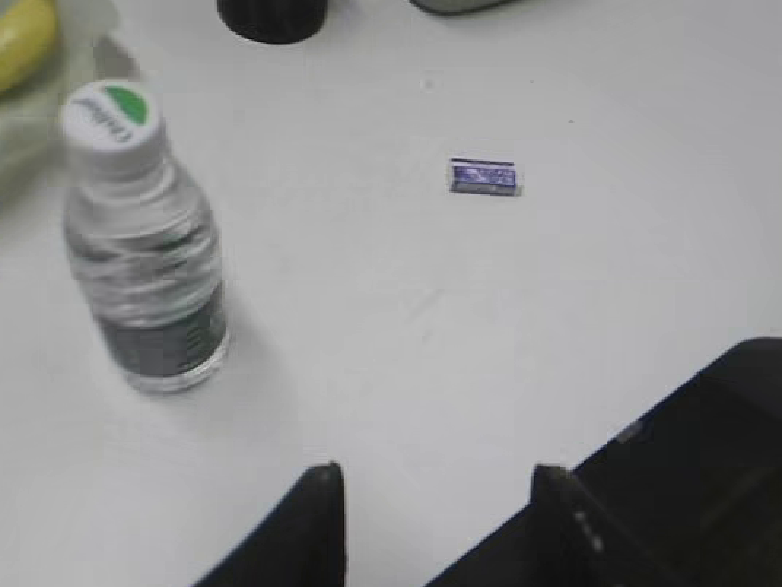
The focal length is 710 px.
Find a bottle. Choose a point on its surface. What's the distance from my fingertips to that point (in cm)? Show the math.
Where the fingertips would meet: pixel (437, 535), depth ~ 12.0 cm
Bottle: pixel (139, 227), depth ~ 25.6 cm
Forward = object depth - fingertip depth = 25.6 - 12.0 = 13.6 cm
Right of the fingertips ~ -10.3 cm
Down from the fingertips ~ -6.9 cm
Straight-line distance = sqrt(forward**2 + right**2 + down**2) = sqrt(13.6**2 + (-10.3)**2 + (-6.9)**2) = 18.4 cm
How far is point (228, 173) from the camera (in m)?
0.435
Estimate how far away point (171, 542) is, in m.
0.332
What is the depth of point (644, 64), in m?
0.545
